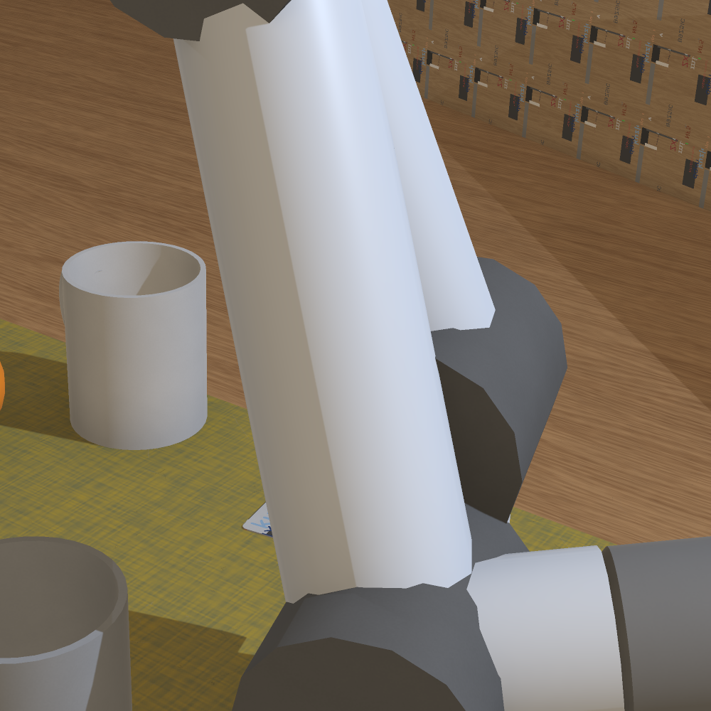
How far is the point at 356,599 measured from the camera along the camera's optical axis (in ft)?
1.45

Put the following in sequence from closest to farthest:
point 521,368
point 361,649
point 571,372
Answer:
point 361,649 < point 521,368 < point 571,372

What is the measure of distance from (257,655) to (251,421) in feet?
0.25

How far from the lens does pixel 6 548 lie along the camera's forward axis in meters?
0.53

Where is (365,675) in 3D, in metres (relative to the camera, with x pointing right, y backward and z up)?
(0.003, -0.427, -0.095)

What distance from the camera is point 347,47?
0.45 meters

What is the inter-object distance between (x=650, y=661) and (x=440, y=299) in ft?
0.45

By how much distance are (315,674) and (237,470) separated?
0.36m

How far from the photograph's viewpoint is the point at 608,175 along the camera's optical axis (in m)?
3.51

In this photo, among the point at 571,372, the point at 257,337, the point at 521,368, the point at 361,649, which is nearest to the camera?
the point at 361,649

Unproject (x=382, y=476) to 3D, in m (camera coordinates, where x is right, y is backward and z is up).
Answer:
(0.008, -0.447, -0.037)

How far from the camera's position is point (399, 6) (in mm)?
4031

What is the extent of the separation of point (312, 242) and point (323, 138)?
32 mm

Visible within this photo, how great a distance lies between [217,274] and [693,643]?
2493mm

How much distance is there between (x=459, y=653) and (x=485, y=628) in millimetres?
19

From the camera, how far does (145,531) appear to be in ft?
2.40

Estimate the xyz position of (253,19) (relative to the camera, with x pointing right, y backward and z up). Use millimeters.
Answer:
(-31, -444, 103)

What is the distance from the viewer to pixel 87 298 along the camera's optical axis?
76.7cm

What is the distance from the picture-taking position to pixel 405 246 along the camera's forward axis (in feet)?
1.52

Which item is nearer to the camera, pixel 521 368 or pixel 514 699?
pixel 514 699

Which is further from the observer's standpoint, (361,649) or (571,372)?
(571,372)

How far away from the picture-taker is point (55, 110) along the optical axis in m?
3.81

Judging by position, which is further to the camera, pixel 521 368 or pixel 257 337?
pixel 521 368
